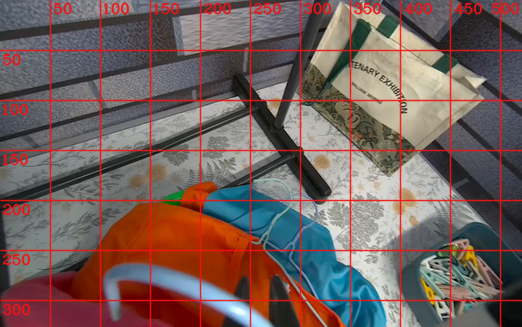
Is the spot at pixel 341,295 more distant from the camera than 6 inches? yes
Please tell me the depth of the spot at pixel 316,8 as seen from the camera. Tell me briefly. Approximately 13.0 inches.
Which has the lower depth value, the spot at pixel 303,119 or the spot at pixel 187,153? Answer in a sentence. The spot at pixel 187,153 is the nearer one.
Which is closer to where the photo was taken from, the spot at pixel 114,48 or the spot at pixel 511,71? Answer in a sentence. The spot at pixel 114,48 is in front.
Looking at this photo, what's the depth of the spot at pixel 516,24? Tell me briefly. 17.9 inches from the camera.
